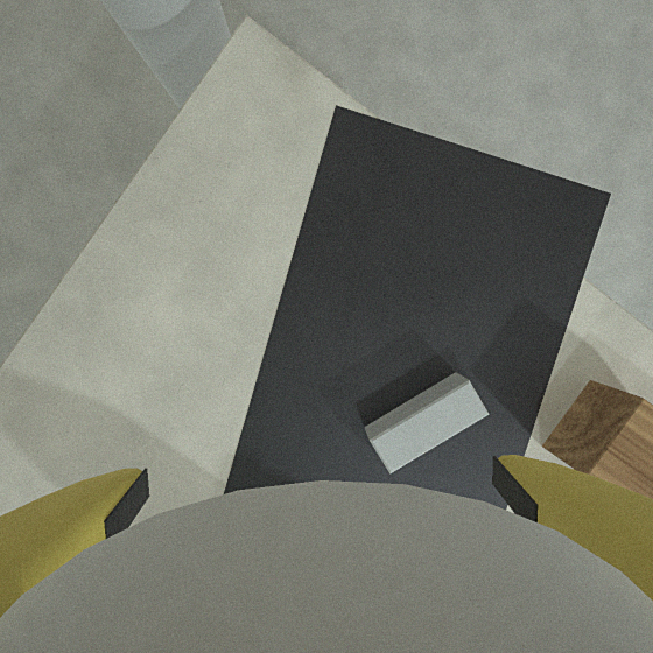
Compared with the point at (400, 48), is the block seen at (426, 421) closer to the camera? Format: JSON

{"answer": true}

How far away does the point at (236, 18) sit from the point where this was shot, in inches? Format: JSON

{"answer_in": 38.2}

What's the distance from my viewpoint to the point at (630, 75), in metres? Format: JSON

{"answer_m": 1.009}

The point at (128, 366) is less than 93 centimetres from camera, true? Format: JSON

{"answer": true}

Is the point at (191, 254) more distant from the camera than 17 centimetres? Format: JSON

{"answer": true}

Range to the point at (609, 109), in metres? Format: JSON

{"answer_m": 1.013}

